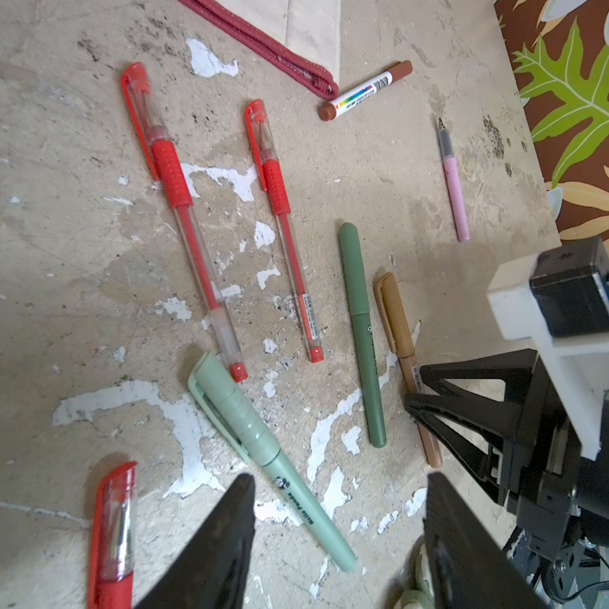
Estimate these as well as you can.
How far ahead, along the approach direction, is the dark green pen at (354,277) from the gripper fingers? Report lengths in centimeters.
14.3 centimeters
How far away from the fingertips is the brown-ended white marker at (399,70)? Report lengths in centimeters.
32.6 centimeters
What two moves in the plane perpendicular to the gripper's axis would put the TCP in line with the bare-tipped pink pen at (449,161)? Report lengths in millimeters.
right by 112 millimeters; up by 52 millimeters
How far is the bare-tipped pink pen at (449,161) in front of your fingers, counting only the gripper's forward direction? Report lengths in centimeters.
29.6 centimeters
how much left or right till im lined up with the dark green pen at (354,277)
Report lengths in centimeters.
right by 1.2 centimeters
